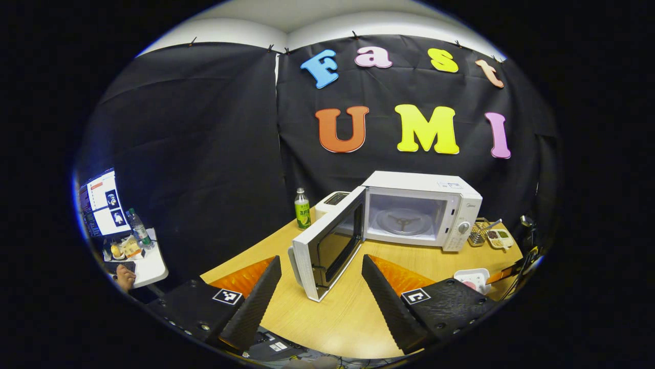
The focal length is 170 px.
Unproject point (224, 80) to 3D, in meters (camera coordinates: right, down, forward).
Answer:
(-0.578, -0.691, 0.596)

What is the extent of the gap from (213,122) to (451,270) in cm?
123.7

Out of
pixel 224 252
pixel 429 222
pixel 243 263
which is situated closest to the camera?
pixel 243 263

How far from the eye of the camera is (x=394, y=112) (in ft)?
2.374

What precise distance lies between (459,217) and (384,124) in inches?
24.59

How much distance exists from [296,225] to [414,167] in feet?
2.209

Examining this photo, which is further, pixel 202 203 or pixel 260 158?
pixel 260 158

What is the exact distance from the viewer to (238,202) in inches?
32.71

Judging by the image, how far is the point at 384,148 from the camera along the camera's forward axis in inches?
31.14

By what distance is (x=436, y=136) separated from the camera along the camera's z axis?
0.664 m

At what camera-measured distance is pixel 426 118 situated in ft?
2.169

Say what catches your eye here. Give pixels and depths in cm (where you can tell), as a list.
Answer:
- glass turntable (403,221)
- white boxy microwave oven (419,205): 62.7 cm

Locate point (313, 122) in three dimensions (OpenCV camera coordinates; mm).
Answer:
(-73, -432, 887)

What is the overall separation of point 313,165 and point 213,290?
89.8 cm

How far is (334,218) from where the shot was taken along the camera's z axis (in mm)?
326

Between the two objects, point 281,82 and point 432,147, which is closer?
point 432,147

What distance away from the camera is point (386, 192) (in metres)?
0.475

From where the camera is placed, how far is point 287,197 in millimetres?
1057
